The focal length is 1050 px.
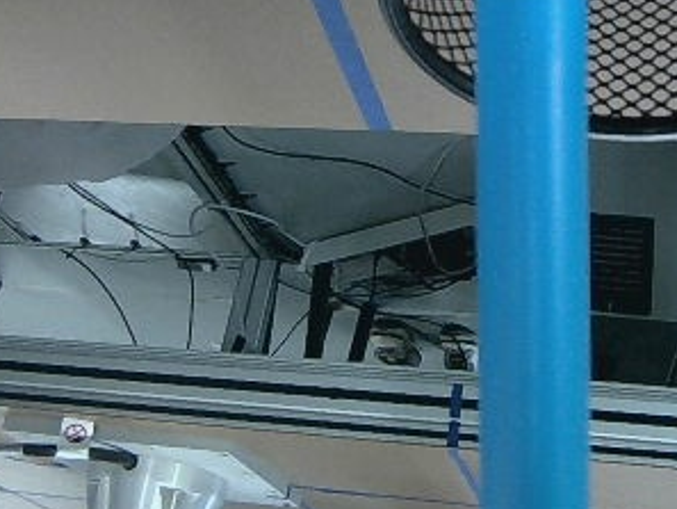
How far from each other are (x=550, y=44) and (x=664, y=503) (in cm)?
112.1

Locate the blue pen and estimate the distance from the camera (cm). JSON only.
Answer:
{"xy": [534, 318], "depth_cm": 12.3}

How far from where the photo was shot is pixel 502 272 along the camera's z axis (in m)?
0.125

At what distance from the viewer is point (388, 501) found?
1352 millimetres

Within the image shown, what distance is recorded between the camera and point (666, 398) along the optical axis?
1039 mm

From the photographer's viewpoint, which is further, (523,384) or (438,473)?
(438,473)

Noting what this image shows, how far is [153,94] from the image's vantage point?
0.451 meters

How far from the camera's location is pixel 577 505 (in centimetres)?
12.9

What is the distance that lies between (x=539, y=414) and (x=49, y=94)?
1.259 ft

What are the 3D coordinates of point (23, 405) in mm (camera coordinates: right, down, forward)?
(-334, 158, 1185)

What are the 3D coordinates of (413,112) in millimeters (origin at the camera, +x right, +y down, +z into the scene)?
(31, -57, 425)

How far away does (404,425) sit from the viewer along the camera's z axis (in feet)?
3.555

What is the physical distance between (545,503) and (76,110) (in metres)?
0.388

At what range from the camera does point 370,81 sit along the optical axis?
1.343 feet

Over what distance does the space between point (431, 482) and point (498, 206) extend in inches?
44.57

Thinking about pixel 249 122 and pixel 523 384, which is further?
pixel 249 122

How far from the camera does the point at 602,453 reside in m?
1.029
